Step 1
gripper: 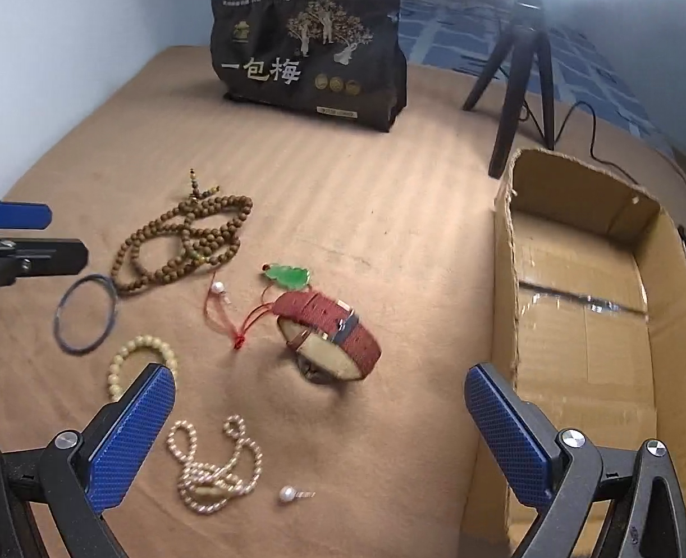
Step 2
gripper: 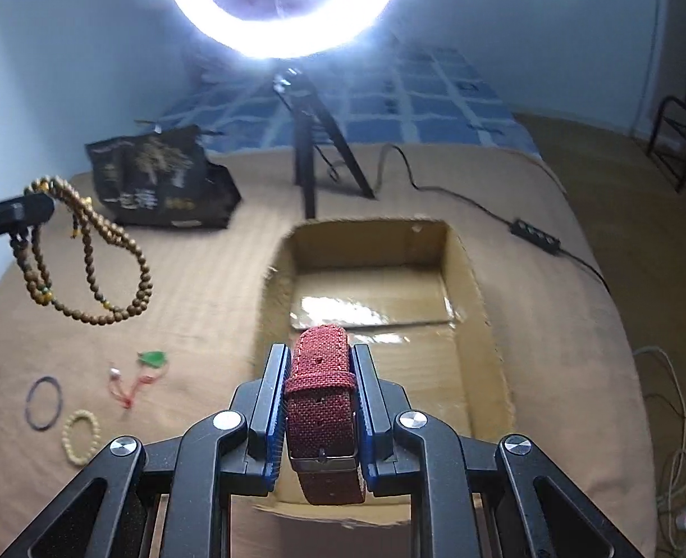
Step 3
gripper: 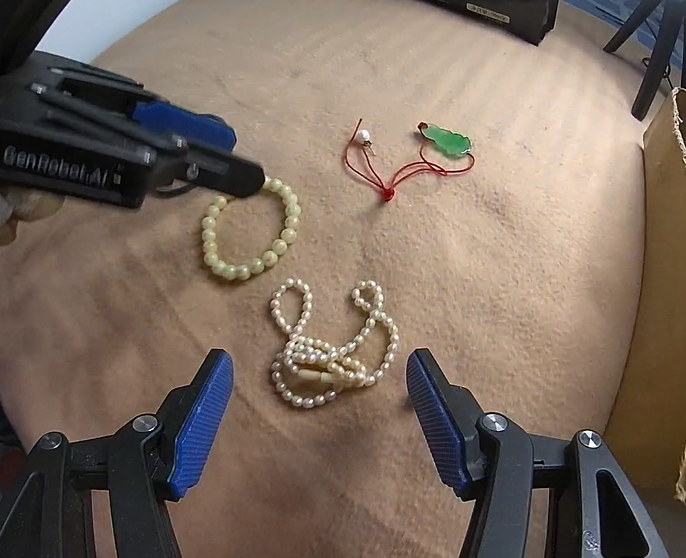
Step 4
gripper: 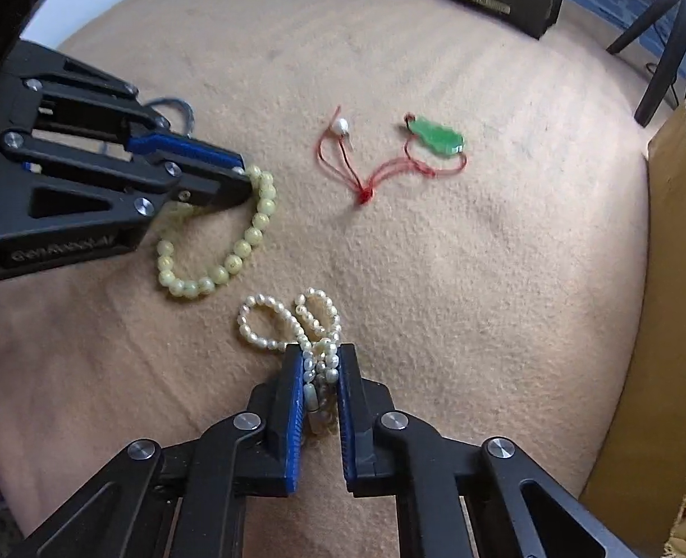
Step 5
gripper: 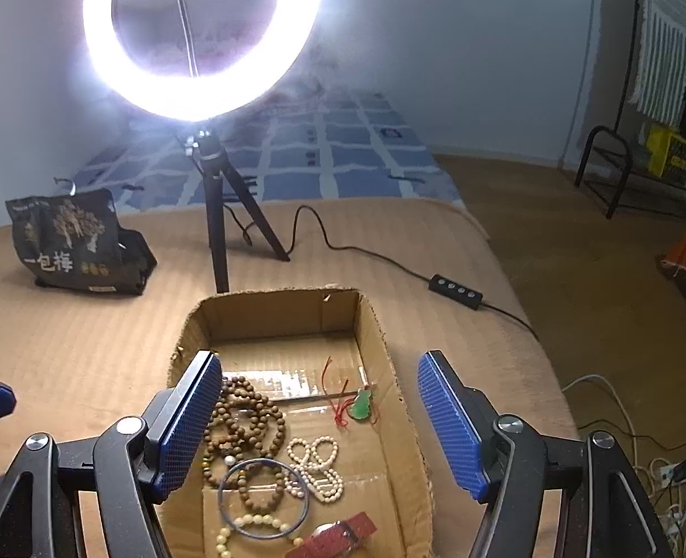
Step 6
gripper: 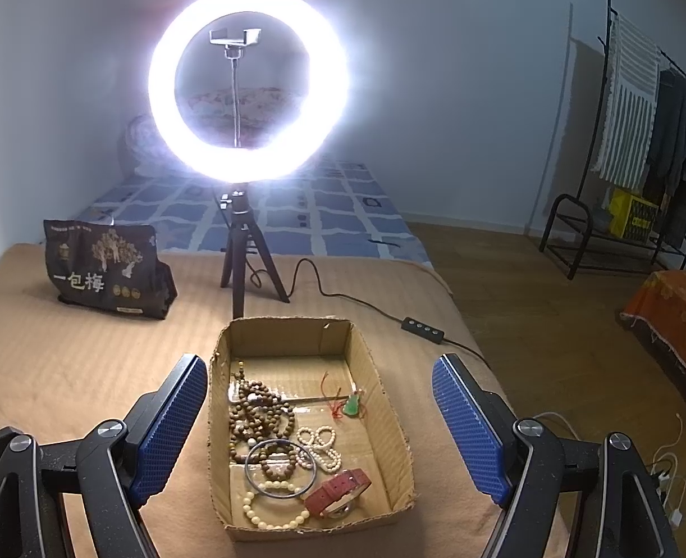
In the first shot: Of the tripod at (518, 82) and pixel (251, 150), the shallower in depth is the tripod at (518, 82).
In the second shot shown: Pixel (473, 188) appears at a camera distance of 18.3 inches.
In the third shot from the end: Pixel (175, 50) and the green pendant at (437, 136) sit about 8.6 inches from each other.
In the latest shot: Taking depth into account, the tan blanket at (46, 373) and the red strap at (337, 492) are 16.1 inches apart.
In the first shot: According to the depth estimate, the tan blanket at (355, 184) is 11.5 inches from the camera.
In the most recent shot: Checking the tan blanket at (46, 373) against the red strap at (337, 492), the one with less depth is the red strap.
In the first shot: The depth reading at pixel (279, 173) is 11.8 inches.
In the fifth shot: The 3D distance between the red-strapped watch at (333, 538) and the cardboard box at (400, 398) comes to 4.6 inches.
